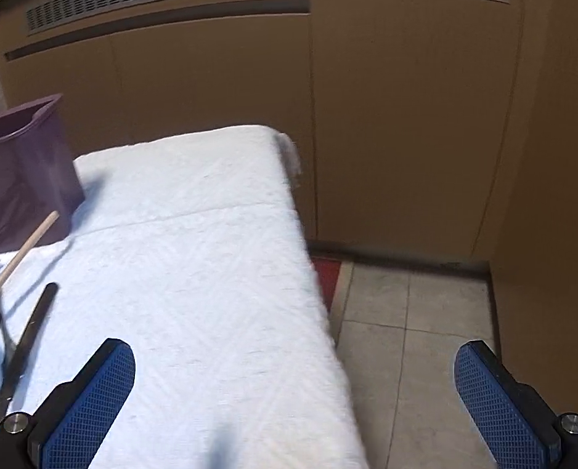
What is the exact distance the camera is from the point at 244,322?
0.219 meters

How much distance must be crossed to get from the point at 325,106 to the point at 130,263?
522 mm

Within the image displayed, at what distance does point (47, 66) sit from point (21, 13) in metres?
0.176

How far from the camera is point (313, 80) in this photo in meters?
0.649

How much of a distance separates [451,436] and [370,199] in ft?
1.695

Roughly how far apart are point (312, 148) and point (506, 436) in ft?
2.317

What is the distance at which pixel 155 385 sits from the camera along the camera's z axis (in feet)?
0.613

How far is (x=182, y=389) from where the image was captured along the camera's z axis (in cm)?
18.5

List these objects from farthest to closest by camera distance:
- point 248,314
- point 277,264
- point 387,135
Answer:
point 387,135 > point 277,264 > point 248,314

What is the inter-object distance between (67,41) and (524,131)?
3.309 feet

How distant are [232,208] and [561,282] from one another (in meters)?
0.501

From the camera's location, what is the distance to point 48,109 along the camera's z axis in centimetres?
25.5

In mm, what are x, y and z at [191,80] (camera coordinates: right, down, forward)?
(-198, -311, 710)

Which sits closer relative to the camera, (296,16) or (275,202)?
(275,202)

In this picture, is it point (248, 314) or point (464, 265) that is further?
point (464, 265)

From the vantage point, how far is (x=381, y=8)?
20.88 inches

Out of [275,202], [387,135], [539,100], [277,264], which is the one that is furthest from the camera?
[387,135]

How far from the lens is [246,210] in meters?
0.297

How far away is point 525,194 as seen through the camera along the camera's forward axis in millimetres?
615

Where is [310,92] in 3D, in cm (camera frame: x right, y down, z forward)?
(3.9, -26.2, 66.4)

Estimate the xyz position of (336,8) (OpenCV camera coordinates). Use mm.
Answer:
(79, -377, 551)

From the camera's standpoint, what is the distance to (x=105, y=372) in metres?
0.091
